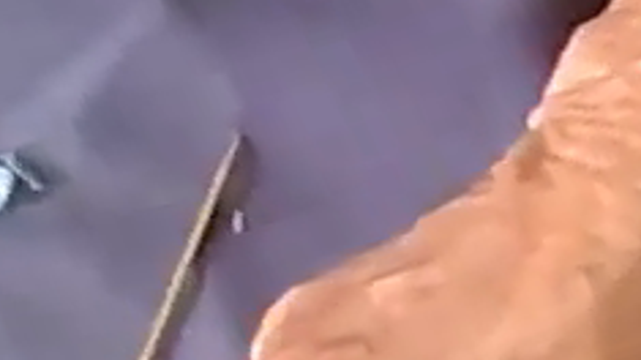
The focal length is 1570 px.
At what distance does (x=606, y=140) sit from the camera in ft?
0.675

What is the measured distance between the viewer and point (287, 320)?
0.219 m

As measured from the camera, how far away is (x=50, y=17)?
32.5 centimetres

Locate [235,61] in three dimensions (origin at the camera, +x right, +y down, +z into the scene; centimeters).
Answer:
(-1.7, -2.4, 31.9)

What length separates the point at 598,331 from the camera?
185 mm

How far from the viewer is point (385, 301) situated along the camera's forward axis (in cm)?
20.6

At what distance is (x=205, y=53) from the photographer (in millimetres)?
319

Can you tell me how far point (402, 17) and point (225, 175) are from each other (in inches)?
2.04

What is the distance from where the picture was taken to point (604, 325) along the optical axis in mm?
185

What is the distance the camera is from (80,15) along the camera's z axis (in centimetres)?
32.4

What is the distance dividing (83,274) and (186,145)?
3.3 centimetres

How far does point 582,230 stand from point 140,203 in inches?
5.24

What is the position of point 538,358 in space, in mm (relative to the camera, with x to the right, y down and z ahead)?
(26, 21, 185)

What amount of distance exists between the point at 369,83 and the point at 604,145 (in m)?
0.119

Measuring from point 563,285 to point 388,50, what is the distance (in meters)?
0.141

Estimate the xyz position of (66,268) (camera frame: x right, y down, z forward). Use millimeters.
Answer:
(-49, 17, 305)

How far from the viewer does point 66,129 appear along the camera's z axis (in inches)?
12.38

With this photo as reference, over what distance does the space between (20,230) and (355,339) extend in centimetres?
12.4
